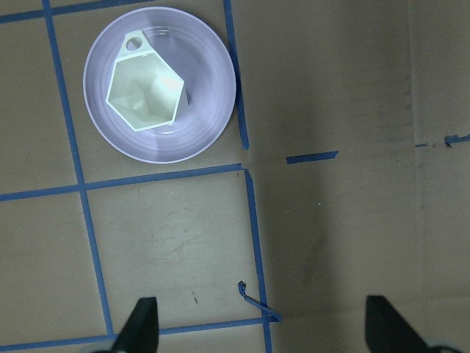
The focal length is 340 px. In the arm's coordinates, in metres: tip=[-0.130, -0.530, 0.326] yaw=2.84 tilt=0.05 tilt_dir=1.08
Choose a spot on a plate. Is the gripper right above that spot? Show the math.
Plate: pixel (186, 43)
Where the gripper would land: (247, 182)
Offset right in the image ≈ -0.080 m
Offset up in the image ≈ 0.190 m
Image right, in the arm's axes = (cos(yaw), sin(yaw)) = (cos(2.84), sin(2.84)) = (-0.955, 0.297)
Image up, in the arm's axes = (-sin(yaw), cos(yaw)) = (-0.297, -0.955)
Move = offset right · image right + offset up · image up = -0.080 · (-0.955, 0.297) + 0.190 · (-0.297, -0.955) = (0.020, -0.205) m
Target = tip + move = (-0.130, -0.530) + (0.020, -0.205) = (-0.110, -0.735) m
Distance to move = √(0.020² + (-0.205)²) = 0.206 m
Lined up (within 0.02 m)? 0.206 ≥ 0.02, so no
